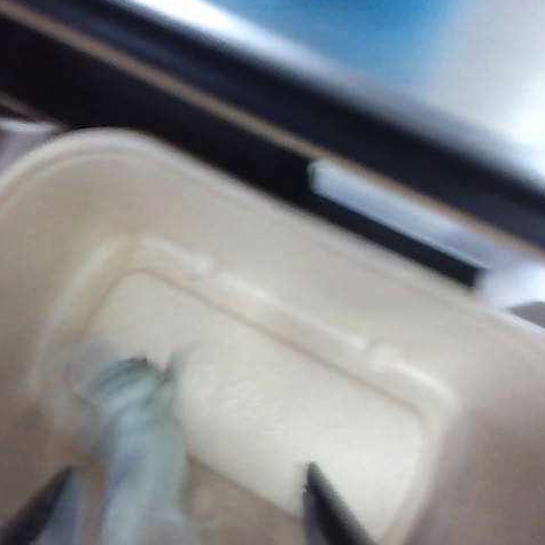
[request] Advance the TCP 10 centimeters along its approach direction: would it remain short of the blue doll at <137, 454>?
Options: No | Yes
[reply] No
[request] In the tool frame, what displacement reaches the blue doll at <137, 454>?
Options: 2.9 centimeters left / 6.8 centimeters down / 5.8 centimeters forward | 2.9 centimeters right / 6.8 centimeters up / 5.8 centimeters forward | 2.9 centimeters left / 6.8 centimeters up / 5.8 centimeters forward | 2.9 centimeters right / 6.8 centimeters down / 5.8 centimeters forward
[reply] 2.9 centimeters left / 6.8 centimeters down / 5.8 centimeters forward
